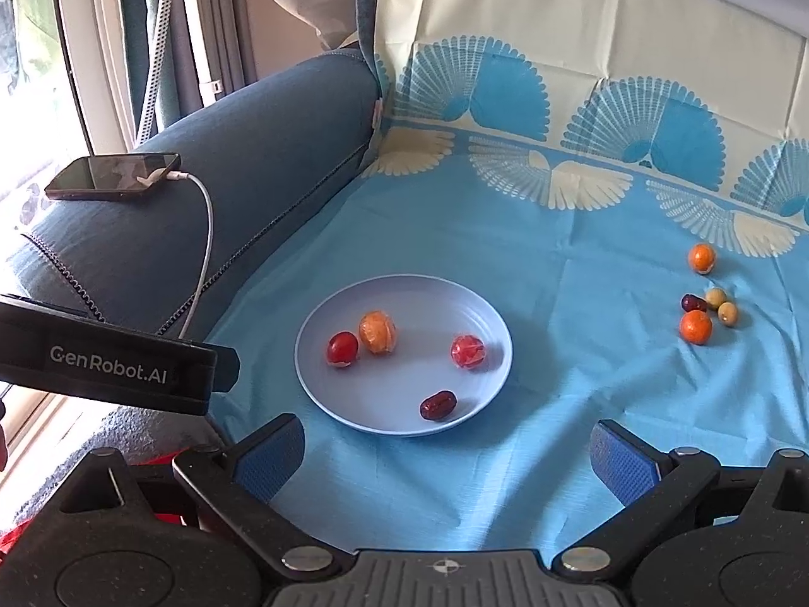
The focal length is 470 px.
After a horizontal flip of the picture, which one should I tell a viewer is the rightmost, the phone at pixel column 92, row 177 or the dark date at pixel column 436, row 407?
Answer:
The phone
If we want the dark date at pixel column 436, row 407 and the phone at pixel column 92, row 177 less likely to touch, which way should the phone at pixel column 92, row 177 be nudged sideways in the picture, left or right?
Answer:
Left
